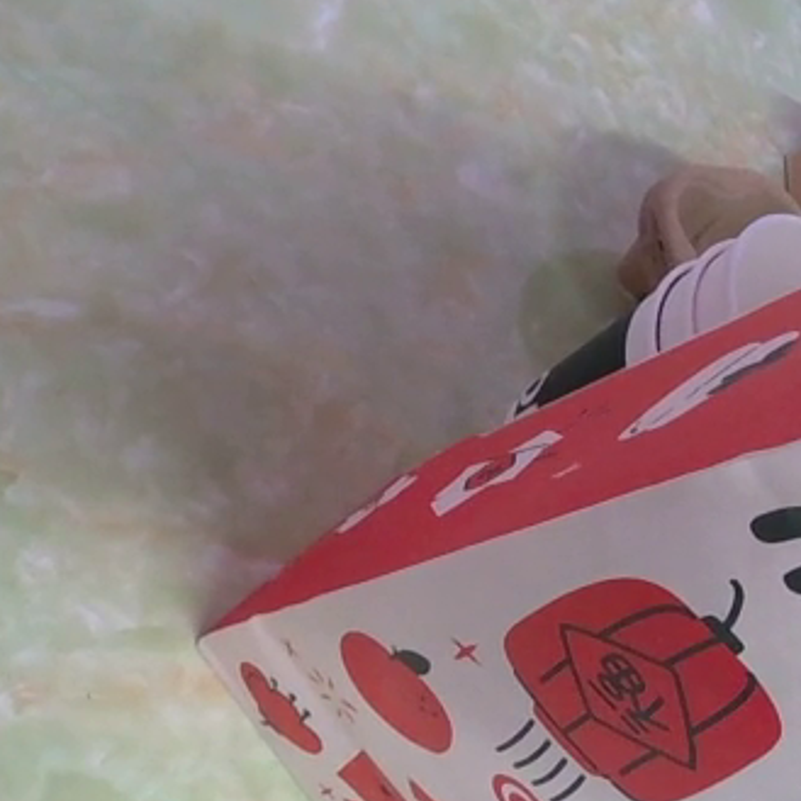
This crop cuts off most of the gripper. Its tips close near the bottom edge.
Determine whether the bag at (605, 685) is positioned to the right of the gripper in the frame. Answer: Yes
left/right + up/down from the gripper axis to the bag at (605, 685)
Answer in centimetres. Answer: 3.8 cm right, 5.7 cm down
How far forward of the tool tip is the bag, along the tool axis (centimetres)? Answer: 7.6 cm
